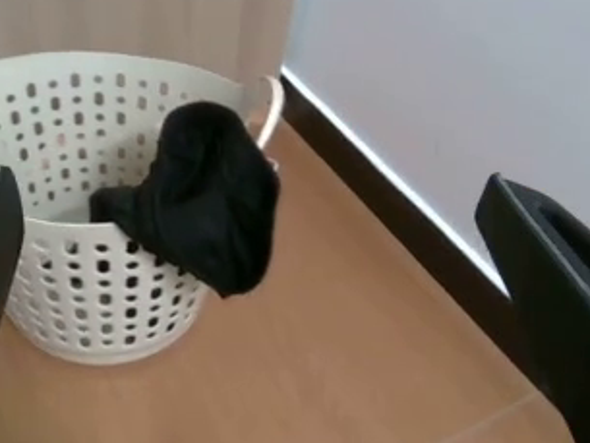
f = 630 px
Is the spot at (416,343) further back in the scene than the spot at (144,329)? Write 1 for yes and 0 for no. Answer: 1
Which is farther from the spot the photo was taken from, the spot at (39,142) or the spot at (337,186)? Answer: the spot at (337,186)
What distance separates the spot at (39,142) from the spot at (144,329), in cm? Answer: 35.3 cm
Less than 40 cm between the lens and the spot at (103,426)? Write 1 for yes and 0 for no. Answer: 0
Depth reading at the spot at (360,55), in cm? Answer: 117.7 cm
